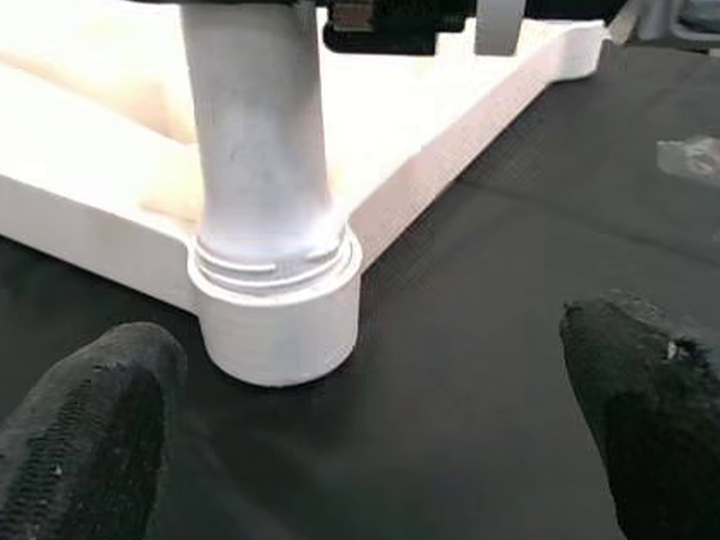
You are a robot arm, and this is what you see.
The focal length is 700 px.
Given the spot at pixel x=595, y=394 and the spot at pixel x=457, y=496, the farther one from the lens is the spot at pixel x=457, y=496.
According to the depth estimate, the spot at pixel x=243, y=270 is 21.5 cm from the camera.
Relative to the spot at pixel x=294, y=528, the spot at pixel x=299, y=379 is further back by 3.6 cm.
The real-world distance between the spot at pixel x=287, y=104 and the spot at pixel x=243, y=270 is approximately 5.5 cm.
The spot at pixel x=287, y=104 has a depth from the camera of 19.0 cm.
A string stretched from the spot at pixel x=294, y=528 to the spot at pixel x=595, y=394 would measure 13.6 cm.
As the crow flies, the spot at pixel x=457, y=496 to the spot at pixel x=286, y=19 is 14.3 cm.
